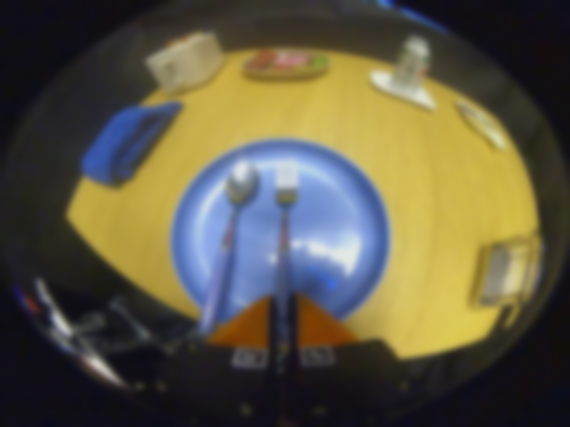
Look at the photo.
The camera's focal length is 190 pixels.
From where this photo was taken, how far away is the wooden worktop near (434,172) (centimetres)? 20.0 cm
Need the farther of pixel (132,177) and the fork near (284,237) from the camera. pixel (132,177)
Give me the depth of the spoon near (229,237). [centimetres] 16.9 cm
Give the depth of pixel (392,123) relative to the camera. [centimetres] 23.3 cm
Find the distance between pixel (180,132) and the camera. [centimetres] 26.3 cm
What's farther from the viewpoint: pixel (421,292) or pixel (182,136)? pixel (182,136)
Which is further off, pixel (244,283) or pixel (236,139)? pixel (236,139)
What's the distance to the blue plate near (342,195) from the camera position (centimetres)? 19.1 cm
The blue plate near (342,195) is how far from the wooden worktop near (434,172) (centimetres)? 15.0 cm
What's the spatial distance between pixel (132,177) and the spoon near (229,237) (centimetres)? 23.0 cm
